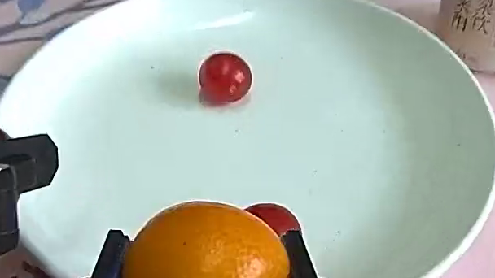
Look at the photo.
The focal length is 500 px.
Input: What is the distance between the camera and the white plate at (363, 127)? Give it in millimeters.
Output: 265 mm, roughly.
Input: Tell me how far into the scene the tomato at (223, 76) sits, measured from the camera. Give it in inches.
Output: About 10.7 in from the camera.
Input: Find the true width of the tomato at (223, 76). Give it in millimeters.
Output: Probably around 29 mm.
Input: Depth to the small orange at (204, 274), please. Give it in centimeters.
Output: The depth is 9.7 cm.
